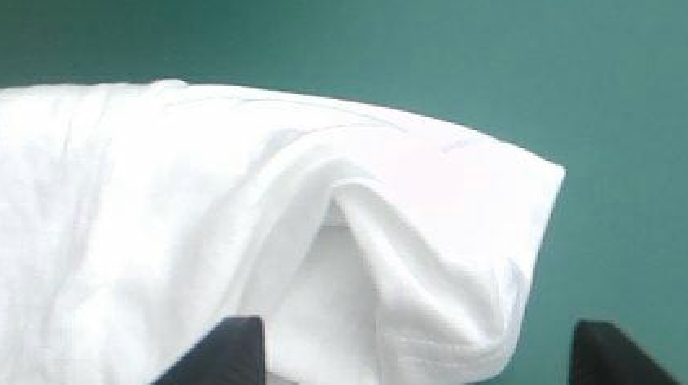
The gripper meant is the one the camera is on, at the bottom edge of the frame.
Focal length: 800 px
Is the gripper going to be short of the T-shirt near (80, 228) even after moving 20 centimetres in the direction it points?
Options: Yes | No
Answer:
No
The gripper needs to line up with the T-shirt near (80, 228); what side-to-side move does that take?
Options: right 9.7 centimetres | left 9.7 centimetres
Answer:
left 9.7 centimetres
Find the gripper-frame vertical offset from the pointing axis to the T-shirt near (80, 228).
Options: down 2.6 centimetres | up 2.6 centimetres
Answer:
down 2.6 centimetres
